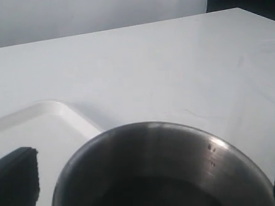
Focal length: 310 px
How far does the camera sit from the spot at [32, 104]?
14.6 inches

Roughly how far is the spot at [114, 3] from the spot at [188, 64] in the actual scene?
8.7 inches

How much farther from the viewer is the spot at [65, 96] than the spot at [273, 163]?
3.5 inches

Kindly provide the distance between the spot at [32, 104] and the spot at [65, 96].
2.0 inches

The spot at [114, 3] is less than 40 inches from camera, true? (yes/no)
Yes

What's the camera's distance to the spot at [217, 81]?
18.9 inches

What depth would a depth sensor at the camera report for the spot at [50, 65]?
19.1 inches

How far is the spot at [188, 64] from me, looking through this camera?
20.6 inches

